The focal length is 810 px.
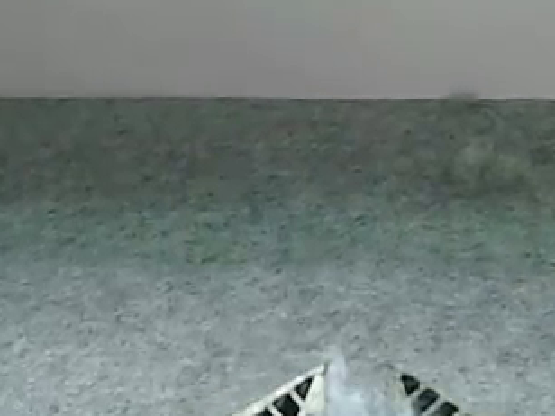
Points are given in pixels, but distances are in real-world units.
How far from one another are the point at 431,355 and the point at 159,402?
118 millimetres

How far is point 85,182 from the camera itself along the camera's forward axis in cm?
53.4

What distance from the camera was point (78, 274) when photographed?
444 mm

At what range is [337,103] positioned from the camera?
58.9 centimetres

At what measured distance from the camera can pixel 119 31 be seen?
60.5cm

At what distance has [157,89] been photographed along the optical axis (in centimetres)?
62.2

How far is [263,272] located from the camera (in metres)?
0.424

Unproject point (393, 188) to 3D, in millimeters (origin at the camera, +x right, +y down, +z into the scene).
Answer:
(69, -12, 481)

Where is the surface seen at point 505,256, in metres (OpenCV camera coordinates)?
(0.116, 0.025, 0.407)

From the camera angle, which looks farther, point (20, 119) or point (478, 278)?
point (20, 119)

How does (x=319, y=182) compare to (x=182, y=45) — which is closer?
(x=319, y=182)

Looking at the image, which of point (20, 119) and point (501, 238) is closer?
point (501, 238)

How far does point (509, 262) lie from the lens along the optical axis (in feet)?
1.318

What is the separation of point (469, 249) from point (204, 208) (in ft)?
0.527

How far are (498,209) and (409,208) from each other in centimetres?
5.0

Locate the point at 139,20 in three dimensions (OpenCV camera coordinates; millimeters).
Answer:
(-95, -131, 597)

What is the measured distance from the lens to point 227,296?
0.409 metres

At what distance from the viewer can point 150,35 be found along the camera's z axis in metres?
0.602

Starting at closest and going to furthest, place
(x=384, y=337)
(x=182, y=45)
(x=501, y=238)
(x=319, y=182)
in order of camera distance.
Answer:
(x=384, y=337)
(x=501, y=238)
(x=319, y=182)
(x=182, y=45)

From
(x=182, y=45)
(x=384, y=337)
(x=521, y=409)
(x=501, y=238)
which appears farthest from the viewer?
(x=182, y=45)

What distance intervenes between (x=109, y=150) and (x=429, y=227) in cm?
23.9

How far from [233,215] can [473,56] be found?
20.1cm

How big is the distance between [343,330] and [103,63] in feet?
1.101
